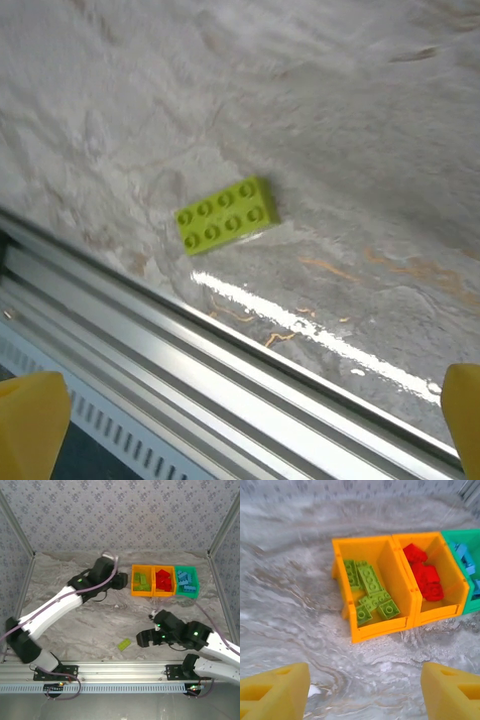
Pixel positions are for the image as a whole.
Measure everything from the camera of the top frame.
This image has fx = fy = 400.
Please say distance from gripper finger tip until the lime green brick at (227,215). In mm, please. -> 164 mm
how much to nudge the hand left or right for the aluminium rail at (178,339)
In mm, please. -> 53 mm left
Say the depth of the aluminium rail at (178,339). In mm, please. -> 291 mm
